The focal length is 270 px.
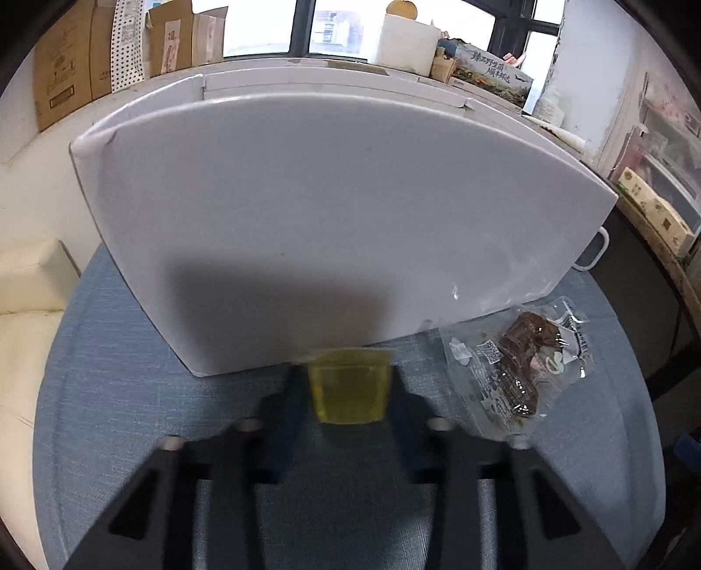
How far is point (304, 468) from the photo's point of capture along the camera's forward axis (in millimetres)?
102

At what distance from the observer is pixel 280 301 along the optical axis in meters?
0.091

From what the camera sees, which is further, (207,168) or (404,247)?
(404,247)

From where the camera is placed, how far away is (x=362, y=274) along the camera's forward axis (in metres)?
0.092

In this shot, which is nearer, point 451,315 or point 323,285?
point 323,285

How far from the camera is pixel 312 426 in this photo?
4.53 inches

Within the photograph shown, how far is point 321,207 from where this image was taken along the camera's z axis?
0.066m

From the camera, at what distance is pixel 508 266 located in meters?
0.125

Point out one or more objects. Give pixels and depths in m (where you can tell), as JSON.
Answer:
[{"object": "brown snack", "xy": [522, 364], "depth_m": 0.140}, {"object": "small yellow jelly cup", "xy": [349, 388], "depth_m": 0.107}, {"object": "cream sofa", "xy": [26, 285]}, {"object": "white box", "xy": [333, 210], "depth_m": 0.068}]

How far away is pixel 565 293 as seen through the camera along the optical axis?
20.9 centimetres

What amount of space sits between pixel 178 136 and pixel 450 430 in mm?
105

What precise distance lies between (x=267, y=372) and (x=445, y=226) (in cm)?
10.4

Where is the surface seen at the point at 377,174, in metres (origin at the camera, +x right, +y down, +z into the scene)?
(0.008, -0.032, 0.062)

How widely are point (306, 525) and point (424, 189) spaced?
0.134 m

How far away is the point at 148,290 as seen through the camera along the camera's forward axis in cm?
6.6

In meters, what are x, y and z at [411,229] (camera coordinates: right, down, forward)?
(0.021, -0.023, 0.082)

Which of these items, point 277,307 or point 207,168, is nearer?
point 207,168

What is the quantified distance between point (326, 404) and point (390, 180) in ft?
0.295
